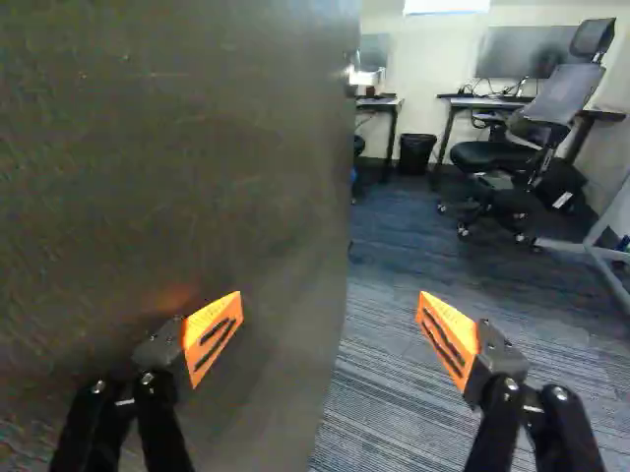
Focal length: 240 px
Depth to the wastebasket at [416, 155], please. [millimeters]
2558 mm.
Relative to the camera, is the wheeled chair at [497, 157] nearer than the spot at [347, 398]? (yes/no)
No.
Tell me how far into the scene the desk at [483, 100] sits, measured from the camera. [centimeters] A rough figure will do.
199 cm.
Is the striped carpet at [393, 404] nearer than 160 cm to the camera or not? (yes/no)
Yes.
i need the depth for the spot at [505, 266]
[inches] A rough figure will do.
56 in.
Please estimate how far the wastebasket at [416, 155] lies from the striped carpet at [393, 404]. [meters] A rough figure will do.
2.44 m.
